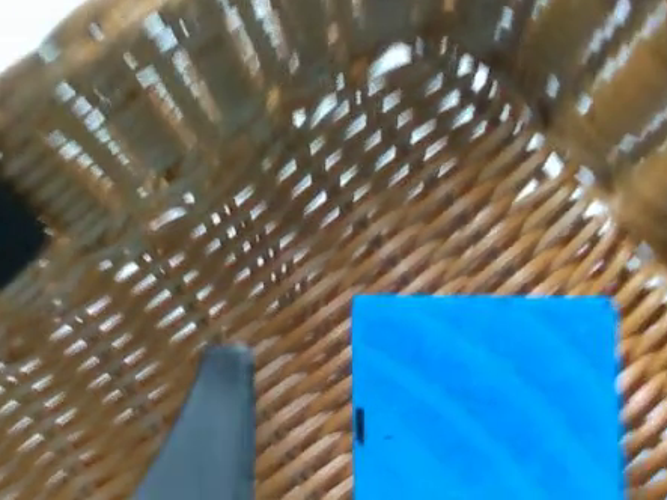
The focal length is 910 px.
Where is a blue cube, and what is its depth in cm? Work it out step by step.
Position in the image: (488, 401)
Edges: (353, 398), (621, 398)
Size in pixels = 621 - 353 = 268 px
Real size ~ 4.1 cm
Distance from the camera = focal length * real size / size in pixels = 910 * 4.1 / 268 = 13.9 cm
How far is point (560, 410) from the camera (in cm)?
14.5
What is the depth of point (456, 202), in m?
0.264
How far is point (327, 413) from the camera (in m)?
0.254
